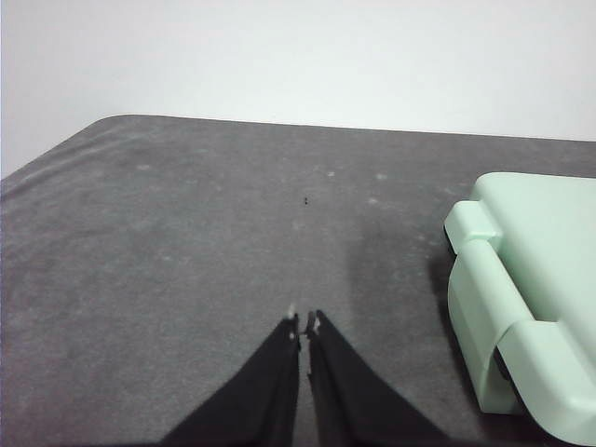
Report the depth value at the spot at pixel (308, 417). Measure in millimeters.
approximately 240 millimeters

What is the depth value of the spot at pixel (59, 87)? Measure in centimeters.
approximately 66 centimeters

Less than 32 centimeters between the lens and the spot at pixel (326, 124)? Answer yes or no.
no

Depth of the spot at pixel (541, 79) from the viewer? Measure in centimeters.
approximately 66 centimeters

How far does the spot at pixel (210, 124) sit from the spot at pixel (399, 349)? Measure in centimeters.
approximately 53 centimeters

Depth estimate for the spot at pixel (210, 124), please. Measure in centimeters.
approximately 70 centimeters

